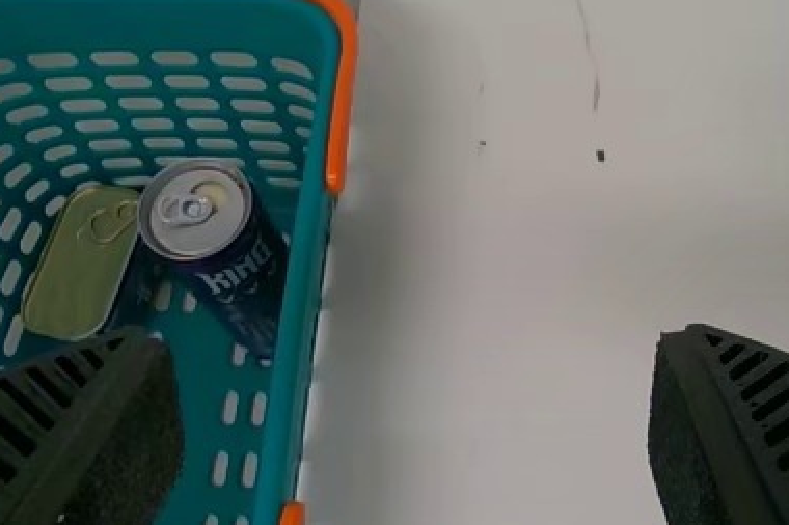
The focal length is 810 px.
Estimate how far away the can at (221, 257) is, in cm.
38.2
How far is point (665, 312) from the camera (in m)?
0.363
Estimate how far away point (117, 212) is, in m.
0.504
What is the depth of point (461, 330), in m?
0.365
